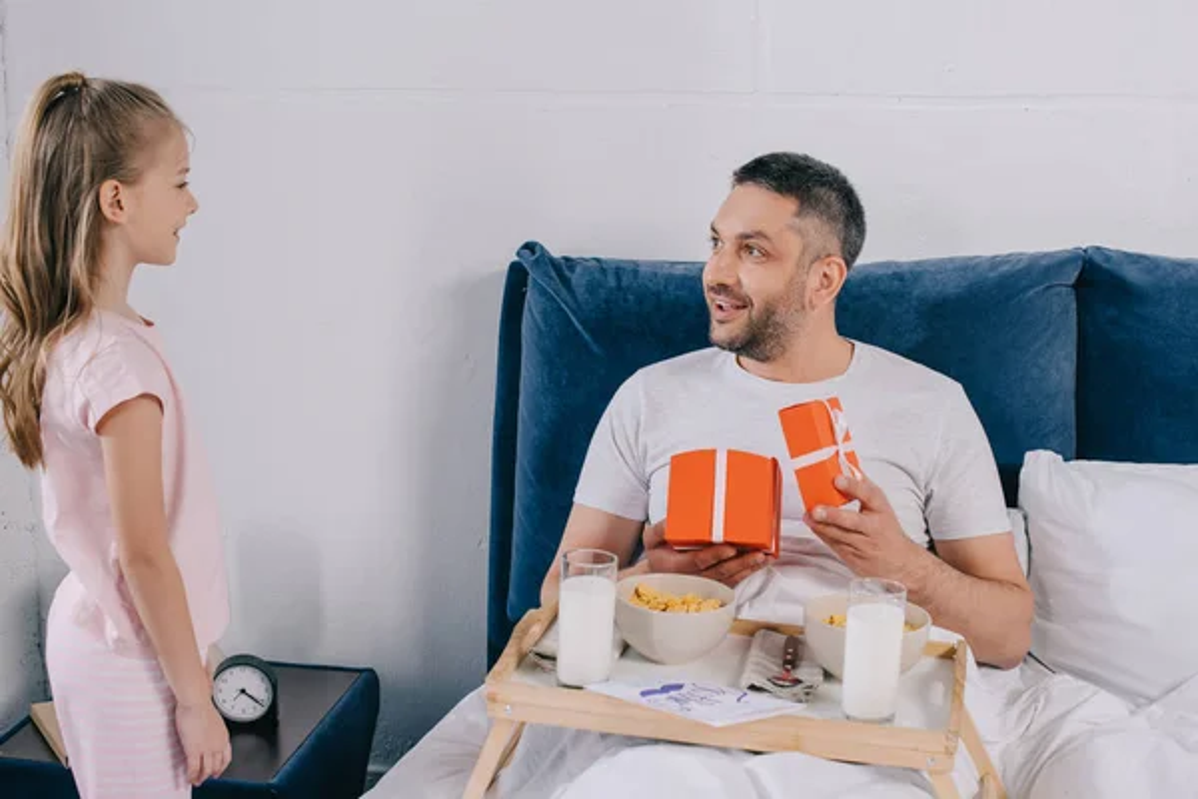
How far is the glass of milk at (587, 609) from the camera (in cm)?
131.9
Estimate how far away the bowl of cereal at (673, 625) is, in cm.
138.1
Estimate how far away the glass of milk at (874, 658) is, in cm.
125.1
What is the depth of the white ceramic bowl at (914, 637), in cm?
135.2
